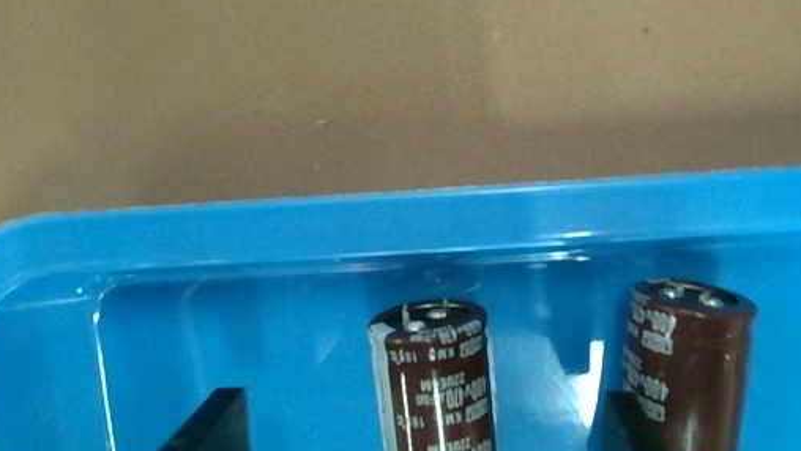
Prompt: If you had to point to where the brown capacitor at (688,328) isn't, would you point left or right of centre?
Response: left

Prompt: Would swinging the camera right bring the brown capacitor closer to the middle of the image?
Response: yes

